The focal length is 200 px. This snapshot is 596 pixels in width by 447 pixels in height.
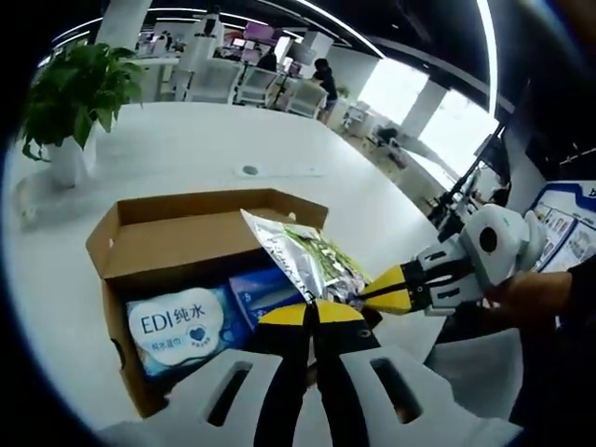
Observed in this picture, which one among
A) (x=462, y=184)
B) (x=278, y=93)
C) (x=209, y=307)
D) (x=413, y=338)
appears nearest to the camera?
(x=209, y=307)

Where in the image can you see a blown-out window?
(395, 90)

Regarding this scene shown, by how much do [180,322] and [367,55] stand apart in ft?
23.039

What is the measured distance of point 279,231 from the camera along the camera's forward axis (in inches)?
5.98

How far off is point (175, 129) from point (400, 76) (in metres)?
5.932

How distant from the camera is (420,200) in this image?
251.8cm

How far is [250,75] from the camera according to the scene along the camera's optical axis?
1.997 metres

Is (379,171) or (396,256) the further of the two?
(379,171)

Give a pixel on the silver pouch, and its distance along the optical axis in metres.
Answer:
(302, 259), 0.145 metres

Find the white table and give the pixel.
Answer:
(186, 144)

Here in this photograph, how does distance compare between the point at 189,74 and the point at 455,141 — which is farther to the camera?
the point at 455,141

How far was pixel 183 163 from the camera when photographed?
1.312 feet

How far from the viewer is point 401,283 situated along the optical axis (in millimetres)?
165

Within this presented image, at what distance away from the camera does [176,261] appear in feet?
0.556

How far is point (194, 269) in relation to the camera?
0.182 meters

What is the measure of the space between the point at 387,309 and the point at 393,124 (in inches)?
205.91

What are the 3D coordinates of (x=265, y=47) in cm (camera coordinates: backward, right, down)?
(-245.4, -70.1, -291.5)

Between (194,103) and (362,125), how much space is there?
4466mm

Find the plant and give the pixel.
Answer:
(70, 88)

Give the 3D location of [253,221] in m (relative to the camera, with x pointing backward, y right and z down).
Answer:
(-0.143, -0.039, 0.004)

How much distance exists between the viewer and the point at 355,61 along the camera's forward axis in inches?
188.59
